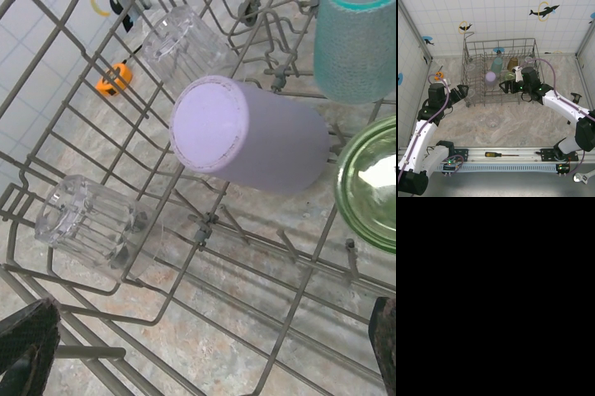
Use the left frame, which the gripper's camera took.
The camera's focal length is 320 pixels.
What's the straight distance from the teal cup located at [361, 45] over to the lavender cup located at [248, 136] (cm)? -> 11.9 cm
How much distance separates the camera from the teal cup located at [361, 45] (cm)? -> 22.4 cm
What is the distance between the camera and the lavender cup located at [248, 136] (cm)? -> 18.5 cm
